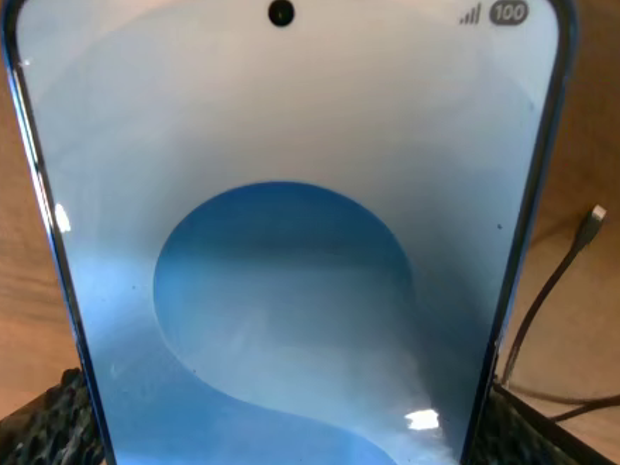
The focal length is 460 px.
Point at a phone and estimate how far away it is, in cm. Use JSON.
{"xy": [289, 135], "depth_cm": 6.8}
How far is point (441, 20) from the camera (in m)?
0.061
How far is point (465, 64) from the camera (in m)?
0.063
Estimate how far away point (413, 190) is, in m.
0.071
